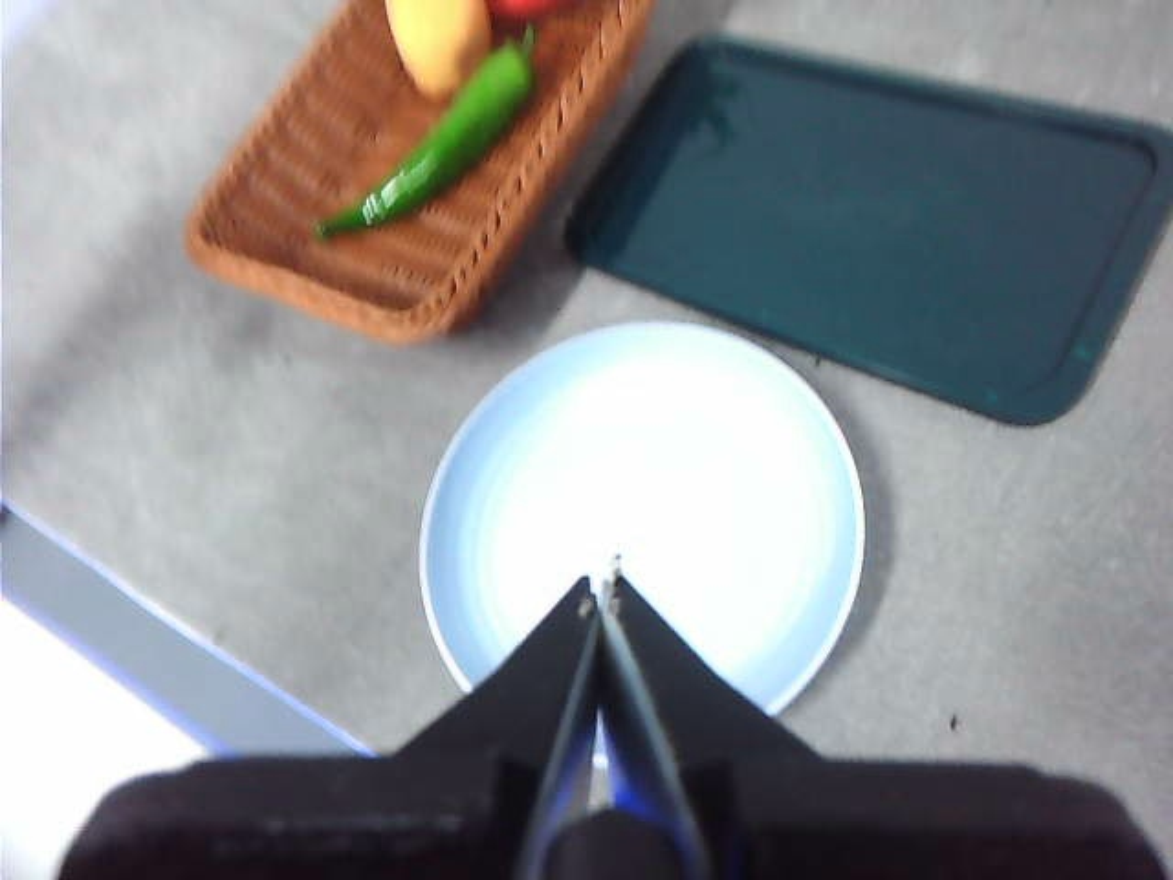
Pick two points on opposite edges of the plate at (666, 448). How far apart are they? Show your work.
Actual size ≈ 20.4 cm
Edges: (430, 495), (864, 528)
Apparent size = √((864 − 430)² + (528 − 495)²) = 435 px
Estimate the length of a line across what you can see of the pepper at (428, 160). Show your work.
Actual size ≈ 13.8 cm
Edges: (359, 228), (530, 61)
Apparent size = √((530 − 359)² + (228 − 61)²) = 239 px
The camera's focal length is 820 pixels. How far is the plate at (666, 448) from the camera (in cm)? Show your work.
Depth = focal length × actual size ÷ apparent size = 820 × 20.4 ÷ 435 = 38.5 cm
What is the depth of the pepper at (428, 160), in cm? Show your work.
Depth = focal length × actual size ÷ apparent size = 820 × 13.8 ÷ 239 = 47.3 cm
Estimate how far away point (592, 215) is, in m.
0.456
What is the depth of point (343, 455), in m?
0.447
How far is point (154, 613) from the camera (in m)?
0.443
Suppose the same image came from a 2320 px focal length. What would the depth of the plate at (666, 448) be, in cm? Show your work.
Depth = focal length × actual size ÷ apparent size = 2320 × 20.4 ÷ 435 = 108.8 cm
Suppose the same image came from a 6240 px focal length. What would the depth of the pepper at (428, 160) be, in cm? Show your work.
Depth = focal length × actual size ÷ apparent size = 6240 × 13.8 ÷ 239 = 360.3 cm
